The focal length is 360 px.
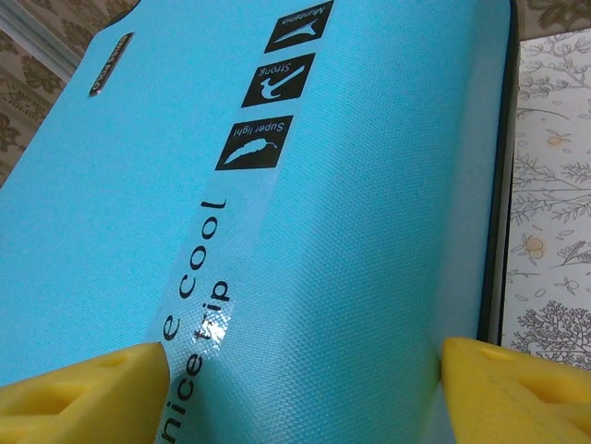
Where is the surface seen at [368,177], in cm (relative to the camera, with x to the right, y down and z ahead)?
(1.9, -1.2, 9.8)

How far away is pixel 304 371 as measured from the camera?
0.081 m

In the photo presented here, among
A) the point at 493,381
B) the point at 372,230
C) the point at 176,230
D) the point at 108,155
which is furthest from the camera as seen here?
the point at 108,155

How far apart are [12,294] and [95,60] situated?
0.178m

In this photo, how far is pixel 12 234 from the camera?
0.205m

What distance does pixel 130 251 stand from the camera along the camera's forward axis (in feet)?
0.437

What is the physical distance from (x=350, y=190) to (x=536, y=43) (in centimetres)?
38.1

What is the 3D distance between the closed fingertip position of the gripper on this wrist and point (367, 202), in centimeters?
4.4

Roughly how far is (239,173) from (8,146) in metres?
0.729

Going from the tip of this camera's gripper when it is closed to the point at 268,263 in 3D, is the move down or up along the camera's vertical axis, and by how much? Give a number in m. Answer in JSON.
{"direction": "up", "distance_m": 0.025}

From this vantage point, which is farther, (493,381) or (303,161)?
(303,161)

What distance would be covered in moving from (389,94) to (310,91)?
1.01 inches

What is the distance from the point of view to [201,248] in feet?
0.366

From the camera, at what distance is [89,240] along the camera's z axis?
154mm

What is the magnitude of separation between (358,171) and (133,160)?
0.112 m

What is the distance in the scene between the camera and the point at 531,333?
240 millimetres

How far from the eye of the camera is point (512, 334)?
0.245 m

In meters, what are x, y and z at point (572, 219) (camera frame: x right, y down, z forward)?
(0.201, -0.002, 0.262)

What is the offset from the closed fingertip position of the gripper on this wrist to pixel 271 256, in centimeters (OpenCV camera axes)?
(-0.8, -2.6, 0.3)

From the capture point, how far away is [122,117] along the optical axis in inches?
7.52

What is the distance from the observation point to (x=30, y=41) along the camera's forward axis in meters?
0.636

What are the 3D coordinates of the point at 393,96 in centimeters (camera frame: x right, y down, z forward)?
(2.9, -3.7, 10.8)

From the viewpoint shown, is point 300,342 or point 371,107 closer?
point 300,342

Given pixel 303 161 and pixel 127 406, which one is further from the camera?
pixel 303 161

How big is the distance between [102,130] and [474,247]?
19.2 centimetres

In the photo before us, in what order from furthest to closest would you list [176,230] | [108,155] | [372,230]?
[108,155] > [176,230] > [372,230]

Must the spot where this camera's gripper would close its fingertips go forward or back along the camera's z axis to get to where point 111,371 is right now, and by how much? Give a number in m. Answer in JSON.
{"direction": "back", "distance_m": 0.019}
